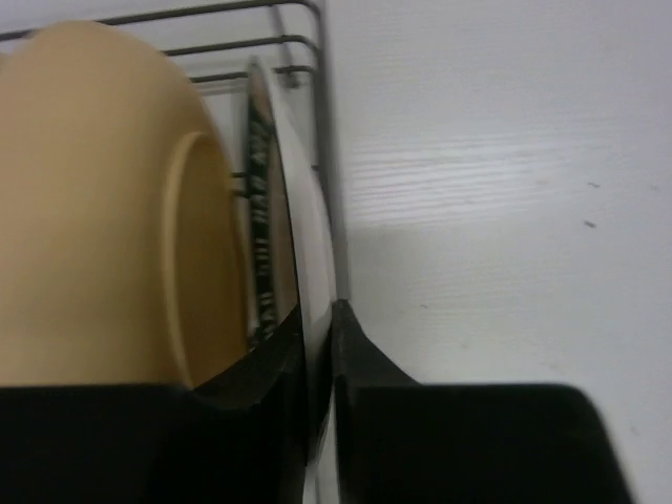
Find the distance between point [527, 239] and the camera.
267 millimeters
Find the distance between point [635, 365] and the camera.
267 millimeters
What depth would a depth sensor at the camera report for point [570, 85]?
258 millimeters
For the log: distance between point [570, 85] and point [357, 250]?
170 millimeters
